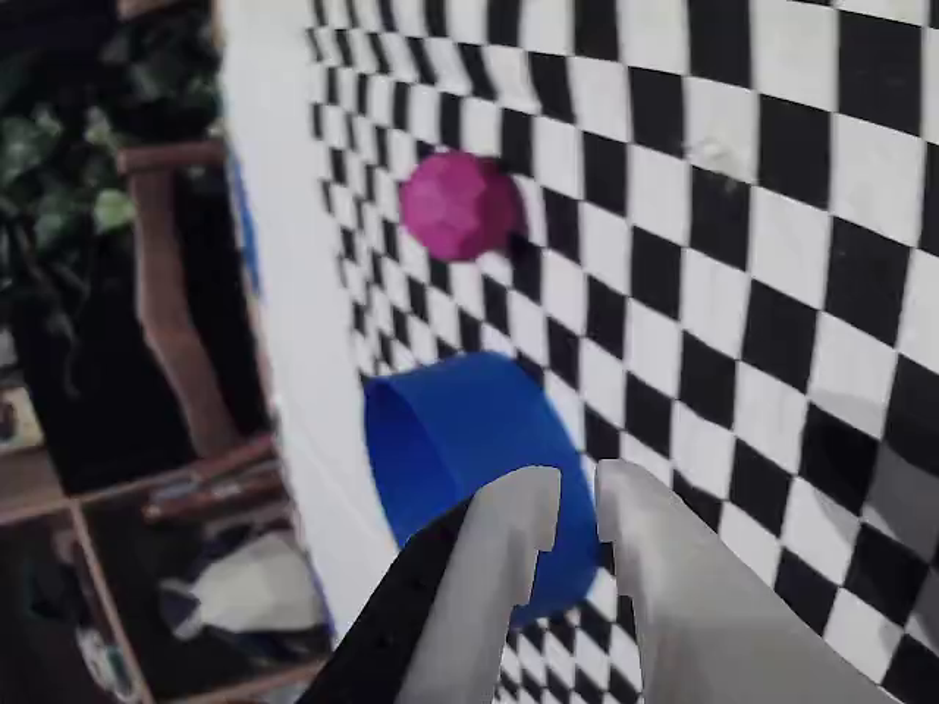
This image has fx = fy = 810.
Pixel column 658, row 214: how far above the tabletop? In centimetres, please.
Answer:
0.0 cm
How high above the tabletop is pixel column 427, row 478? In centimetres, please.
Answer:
1.5 cm
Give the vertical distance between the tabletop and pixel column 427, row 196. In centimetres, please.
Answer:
2.8 cm
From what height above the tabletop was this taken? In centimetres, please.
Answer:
12.2 cm
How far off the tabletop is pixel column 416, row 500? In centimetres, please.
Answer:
2.3 cm
